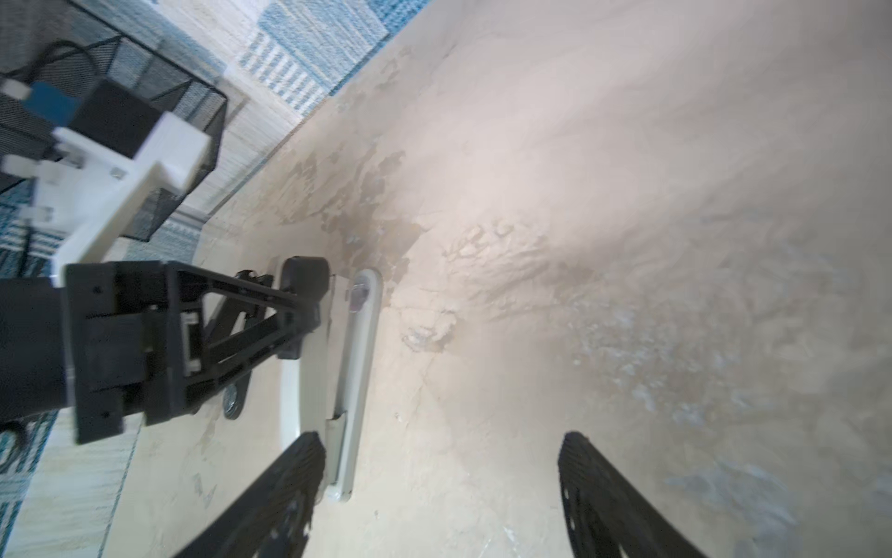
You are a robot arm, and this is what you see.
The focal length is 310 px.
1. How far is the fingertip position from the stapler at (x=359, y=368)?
Around 15.1 centimetres, I'd say.
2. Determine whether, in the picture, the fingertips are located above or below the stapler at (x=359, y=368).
In the picture, the fingertips are below the stapler at (x=359, y=368).
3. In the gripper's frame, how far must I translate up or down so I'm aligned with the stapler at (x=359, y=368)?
Shift 7.4 centimetres down.
